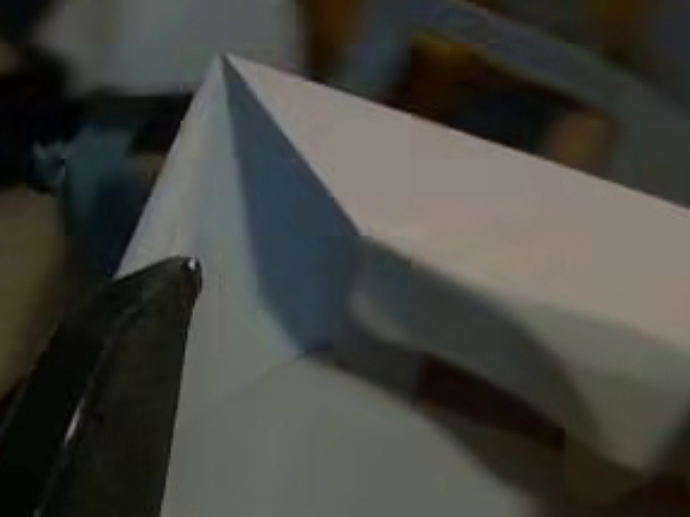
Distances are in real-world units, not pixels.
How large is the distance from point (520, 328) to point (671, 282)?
0.020 meters

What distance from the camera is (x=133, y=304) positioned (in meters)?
0.092

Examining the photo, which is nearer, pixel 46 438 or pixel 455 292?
pixel 46 438

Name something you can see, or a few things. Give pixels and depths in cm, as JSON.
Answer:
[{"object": "white box", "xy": [460, 474], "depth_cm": 12.1}]

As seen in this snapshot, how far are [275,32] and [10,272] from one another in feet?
0.211

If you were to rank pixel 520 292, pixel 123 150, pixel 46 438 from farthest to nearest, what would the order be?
pixel 123 150
pixel 520 292
pixel 46 438

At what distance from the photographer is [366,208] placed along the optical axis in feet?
0.371

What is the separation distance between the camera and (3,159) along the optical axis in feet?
0.597

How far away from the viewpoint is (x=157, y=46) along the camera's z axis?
0.174 meters

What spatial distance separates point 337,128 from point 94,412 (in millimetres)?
57

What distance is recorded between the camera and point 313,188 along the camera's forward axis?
0.117m

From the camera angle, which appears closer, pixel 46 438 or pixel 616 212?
pixel 46 438

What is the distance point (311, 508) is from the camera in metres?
0.118

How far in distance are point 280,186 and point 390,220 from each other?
0.017 m

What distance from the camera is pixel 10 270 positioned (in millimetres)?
178

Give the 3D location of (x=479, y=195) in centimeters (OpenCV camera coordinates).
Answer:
(1.7, -0.8, 12.0)

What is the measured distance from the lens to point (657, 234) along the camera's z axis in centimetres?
12.1

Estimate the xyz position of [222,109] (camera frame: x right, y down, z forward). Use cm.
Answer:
(-1.7, -2.0, 13.2)
